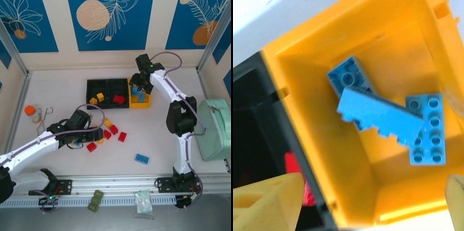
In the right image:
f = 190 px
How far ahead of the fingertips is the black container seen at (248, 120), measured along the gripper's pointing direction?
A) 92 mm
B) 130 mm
B
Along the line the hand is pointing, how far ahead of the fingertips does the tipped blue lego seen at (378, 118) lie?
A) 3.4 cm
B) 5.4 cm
B
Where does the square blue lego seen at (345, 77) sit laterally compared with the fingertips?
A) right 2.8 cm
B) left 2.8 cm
B
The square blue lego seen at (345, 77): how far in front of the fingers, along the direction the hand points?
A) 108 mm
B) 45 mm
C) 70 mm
A
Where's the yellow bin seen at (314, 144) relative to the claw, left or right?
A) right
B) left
B
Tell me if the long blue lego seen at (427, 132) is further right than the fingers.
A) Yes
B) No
A
